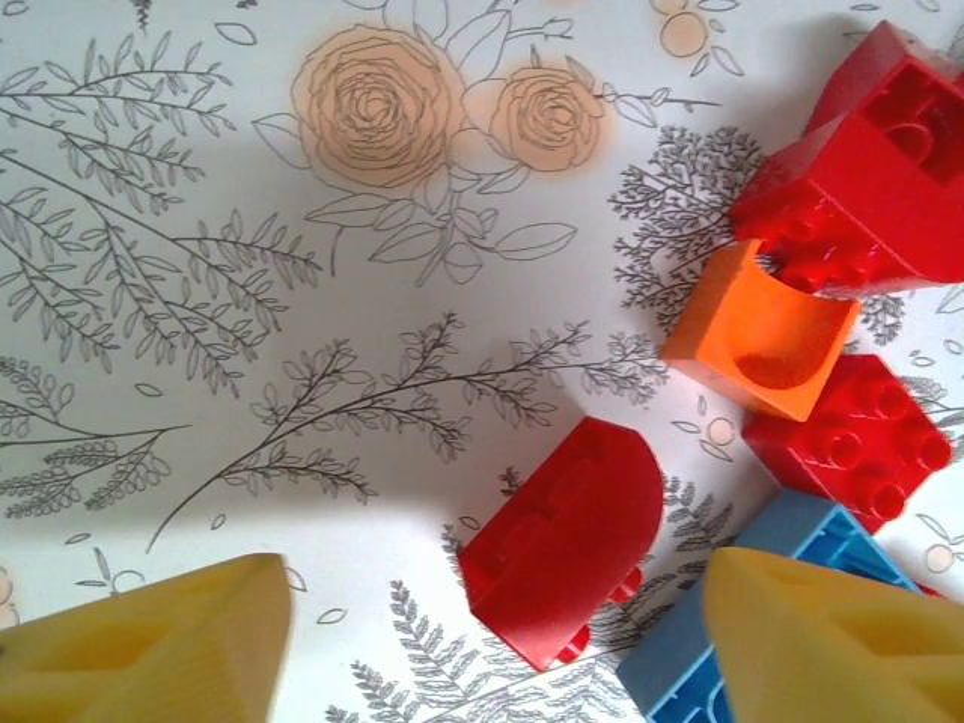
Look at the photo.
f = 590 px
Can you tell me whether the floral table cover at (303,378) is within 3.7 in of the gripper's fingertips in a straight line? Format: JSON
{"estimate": true}
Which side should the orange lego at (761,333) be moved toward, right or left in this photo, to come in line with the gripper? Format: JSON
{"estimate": "left"}
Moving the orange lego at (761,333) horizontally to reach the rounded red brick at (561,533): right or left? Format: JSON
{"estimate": "left"}
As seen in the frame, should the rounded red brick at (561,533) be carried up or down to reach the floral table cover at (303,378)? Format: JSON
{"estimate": "up"}
